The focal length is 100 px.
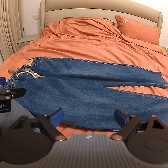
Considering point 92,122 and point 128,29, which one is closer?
point 92,122

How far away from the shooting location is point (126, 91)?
40.2 cm

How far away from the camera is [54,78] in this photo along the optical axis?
422 mm

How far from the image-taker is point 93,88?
0.407 metres

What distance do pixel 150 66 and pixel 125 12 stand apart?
1013 mm

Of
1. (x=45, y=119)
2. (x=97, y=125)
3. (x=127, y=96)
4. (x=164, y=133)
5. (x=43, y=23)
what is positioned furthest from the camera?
(x=43, y=23)

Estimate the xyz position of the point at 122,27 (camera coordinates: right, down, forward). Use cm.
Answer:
(48.3, -74.6, 102.3)

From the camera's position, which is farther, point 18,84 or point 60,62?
point 60,62

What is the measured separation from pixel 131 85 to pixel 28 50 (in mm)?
822

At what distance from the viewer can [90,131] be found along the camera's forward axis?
11.60 inches

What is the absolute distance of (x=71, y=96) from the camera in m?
0.372

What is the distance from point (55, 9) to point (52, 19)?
0.568ft

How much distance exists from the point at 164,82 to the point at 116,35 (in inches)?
29.01

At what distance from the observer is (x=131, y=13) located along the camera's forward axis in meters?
1.000

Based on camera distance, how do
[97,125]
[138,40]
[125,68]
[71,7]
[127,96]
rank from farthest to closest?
[71,7] > [138,40] > [125,68] > [127,96] > [97,125]

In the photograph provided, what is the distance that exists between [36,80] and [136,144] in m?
0.444

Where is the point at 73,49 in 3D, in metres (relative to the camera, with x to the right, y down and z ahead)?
(-0.083, -0.269, 0.724)

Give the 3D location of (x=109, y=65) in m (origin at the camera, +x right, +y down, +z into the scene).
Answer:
(0.160, -0.116, 0.571)

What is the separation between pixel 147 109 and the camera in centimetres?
32.9

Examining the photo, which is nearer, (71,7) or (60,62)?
(60,62)

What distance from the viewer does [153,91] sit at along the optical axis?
1.331ft

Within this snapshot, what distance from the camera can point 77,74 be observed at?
468 millimetres

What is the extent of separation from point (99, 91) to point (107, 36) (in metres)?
0.775
